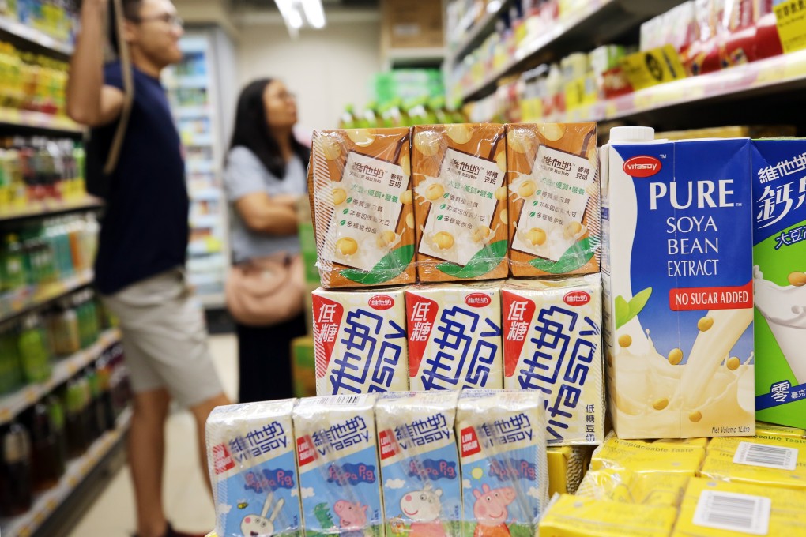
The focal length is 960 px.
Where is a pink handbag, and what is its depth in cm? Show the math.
Position in the image: (266, 290)
Edges: (227, 305), (303, 276)
Apparent size = √((303 - 227)² + (305 - 276)²) = 81 px
Actual size ≈ 26.9 cm
Distance from the camera = focal length · actual size / apparent size = 960 · 26.9 / 81 = 318.8 cm
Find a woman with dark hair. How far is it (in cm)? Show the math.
Position in the image: (265, 223)
Edges: (265, 78), (265, 399)
Apparent size = 399 - 78 = 321 px
Actual size ≈ 109.0 cm
Distance from the camera = focal length · actual size / apparent size = 960 · 109.0 / 321 = 326.0 cm
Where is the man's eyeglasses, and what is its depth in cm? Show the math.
Position in the image: (161, 17)
Edges: (128, 17), (184, 21)
Apparent size = √((184 - 128)² + (21 - 17)²) = 56 px
Actual size ≈ 17.0 cm
Distance from the camera = focal length · actual size / apparent size = 960 · 17.0 / 56 = 291.4 cm
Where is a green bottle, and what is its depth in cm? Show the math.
Position in the image: (34, 350)
Edges: (31, 314), (38, 381)
Apparent size = √((38 - 31)² + (381 - 314)²) = 67 px
Actual size ≈ 22.8 cm
Distance from the camera = focal length · actual size / apparent size = 960 · 22.8 / 67 = 326.7 cm
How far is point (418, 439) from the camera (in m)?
1.711
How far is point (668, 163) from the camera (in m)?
1.779
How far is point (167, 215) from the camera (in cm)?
284.6
